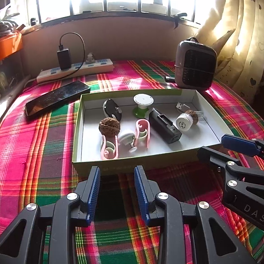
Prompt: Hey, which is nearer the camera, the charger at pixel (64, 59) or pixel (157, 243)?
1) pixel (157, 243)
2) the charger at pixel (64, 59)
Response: 1

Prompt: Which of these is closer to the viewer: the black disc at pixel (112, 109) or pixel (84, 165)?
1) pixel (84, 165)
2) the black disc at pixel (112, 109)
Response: 1

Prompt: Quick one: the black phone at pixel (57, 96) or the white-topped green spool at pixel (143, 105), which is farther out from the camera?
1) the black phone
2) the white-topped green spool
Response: 1

